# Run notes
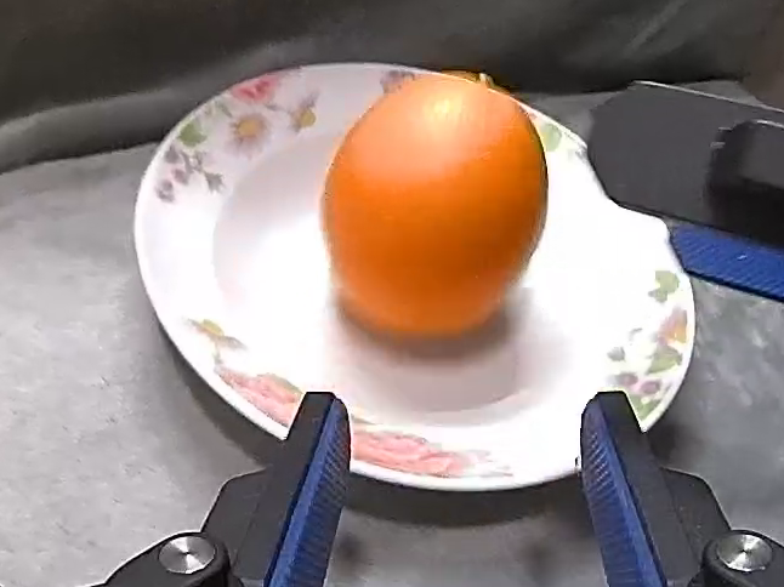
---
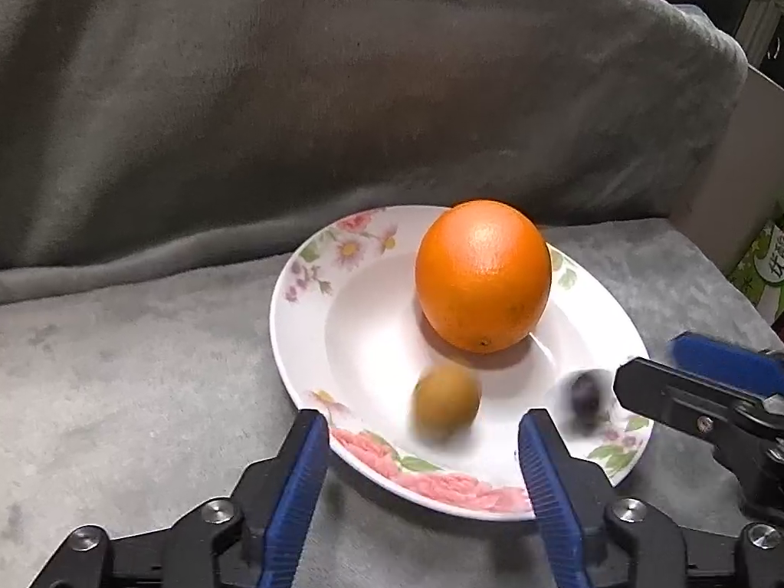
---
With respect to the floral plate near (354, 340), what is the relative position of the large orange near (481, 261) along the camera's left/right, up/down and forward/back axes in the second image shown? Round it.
Right: 5 centimetres, up: 3 centimetres and back: 2 centimetres.
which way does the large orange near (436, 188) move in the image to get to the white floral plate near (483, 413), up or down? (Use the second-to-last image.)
Down.
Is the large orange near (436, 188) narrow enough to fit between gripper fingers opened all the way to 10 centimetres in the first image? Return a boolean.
True
